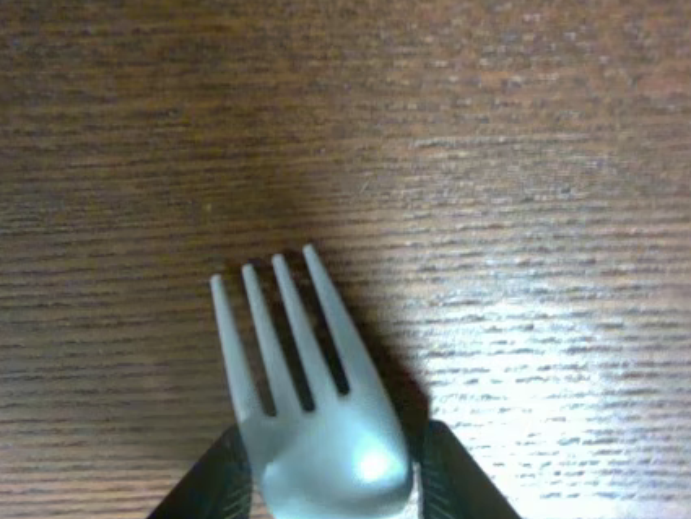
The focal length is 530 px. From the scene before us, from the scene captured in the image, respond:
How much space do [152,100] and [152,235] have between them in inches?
0.82

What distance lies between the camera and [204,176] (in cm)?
8.1

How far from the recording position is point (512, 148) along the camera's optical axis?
8.5cm

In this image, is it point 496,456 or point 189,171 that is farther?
point 496,456

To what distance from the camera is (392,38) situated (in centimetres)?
7.8

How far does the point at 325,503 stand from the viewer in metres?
0.090

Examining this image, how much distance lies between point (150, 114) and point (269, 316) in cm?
3.7

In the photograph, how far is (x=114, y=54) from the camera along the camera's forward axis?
74 millimetres

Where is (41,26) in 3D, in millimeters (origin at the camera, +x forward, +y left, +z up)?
(72, 43, 33)

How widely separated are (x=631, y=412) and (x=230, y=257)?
81 millimetres

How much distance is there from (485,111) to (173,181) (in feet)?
0.162

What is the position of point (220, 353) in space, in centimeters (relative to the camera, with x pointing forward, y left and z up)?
(9.0, 2.2, -1.6)

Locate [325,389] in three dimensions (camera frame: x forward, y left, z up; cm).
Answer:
(9.0, 0.3, -2.2)

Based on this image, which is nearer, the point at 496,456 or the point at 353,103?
the point at 353,103

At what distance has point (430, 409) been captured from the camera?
0.321ft

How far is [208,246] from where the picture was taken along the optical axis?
84 millimetres

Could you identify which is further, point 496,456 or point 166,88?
point 496,456

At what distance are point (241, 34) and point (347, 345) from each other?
0.169ft

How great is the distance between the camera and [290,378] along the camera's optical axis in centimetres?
9.0

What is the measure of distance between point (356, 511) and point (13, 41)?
0.299 feet

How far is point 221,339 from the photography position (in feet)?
0.291
